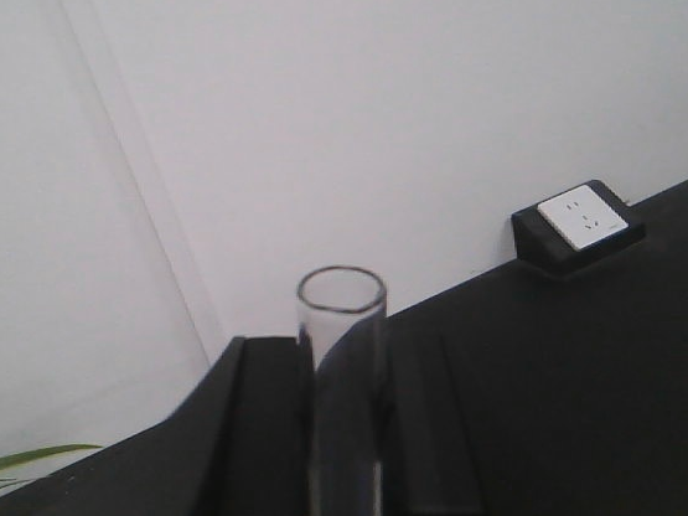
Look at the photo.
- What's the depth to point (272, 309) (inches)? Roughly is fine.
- 30 inches
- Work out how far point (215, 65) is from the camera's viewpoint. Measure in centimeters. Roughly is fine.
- 65 centimeters
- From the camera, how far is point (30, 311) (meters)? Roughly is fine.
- 0.65 meters
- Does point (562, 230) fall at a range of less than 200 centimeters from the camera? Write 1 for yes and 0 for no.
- 1
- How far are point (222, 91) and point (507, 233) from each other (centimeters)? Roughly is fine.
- 44 centimeters
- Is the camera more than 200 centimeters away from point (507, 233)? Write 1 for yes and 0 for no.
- 0
